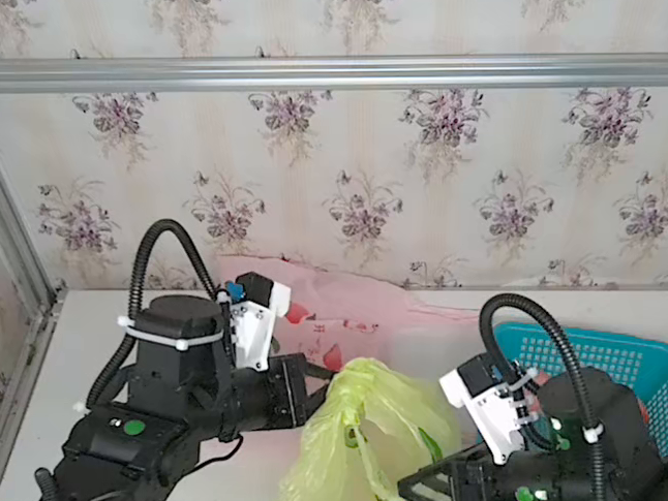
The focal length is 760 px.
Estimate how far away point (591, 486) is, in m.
0.535
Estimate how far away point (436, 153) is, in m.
1.091
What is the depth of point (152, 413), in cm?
60.0
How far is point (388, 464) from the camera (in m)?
0.802
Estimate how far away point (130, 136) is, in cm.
104.9
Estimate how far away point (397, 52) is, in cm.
97.1
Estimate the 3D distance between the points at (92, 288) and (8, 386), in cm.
20.1
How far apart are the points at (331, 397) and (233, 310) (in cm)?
12.3
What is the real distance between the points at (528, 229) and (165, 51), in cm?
58.4
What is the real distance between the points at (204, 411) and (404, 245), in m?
0.644
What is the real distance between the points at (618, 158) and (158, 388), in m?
0.791
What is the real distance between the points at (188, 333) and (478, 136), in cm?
63.9
